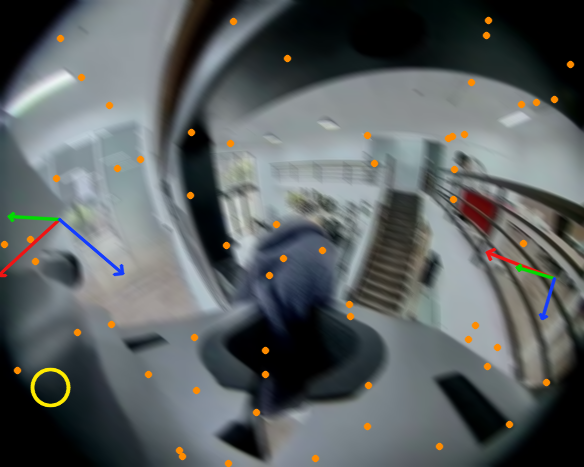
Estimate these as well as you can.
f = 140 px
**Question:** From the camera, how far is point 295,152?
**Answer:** 7.14 metres

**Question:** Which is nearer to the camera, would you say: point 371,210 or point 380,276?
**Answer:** point 371,210

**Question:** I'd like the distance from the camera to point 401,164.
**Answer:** 5.30 metres

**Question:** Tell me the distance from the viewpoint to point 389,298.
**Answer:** 3.03 metres

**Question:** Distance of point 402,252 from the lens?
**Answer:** 3.48 metres

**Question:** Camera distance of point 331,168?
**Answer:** 6.19 metres

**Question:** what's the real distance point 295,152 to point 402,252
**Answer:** 6.95 metres

